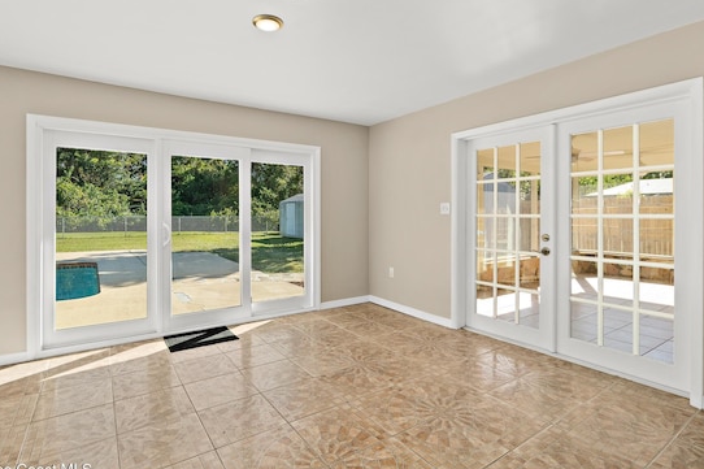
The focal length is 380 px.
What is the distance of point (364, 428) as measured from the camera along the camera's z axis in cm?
235

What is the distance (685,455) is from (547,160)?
225 cm

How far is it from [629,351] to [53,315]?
4.86 meters

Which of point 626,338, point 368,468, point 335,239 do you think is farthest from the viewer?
point 335,239

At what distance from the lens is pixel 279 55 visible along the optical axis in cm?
291

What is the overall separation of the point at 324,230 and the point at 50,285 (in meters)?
2.94

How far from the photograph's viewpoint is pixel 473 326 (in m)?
4.27

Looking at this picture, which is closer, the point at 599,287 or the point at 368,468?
the point at 368,468

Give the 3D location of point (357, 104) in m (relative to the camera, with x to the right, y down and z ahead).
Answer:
(0.06, -1.49, 4.30)

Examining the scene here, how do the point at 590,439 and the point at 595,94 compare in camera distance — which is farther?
the point at 595,94

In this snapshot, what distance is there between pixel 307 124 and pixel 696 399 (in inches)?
169

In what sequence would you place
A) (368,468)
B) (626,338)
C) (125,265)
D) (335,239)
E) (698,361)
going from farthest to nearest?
(335,239), (125,265), (626,338), (698,361), (368,468)

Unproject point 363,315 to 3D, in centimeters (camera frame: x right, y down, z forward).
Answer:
(12, 99, 481)

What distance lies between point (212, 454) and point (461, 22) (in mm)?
2998

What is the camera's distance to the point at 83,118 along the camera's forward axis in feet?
10.9

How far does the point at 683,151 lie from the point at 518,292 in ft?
5.60

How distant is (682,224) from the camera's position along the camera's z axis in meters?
2.77

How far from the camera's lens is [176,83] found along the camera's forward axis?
3480 mm

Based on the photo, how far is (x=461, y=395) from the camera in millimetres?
2787

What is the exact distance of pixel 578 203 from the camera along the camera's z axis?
11.0 ft

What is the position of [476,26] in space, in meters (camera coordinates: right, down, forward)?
(0.83, -1.40, 2.55)

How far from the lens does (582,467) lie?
2072 mm

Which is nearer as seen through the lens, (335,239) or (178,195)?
(178,195)
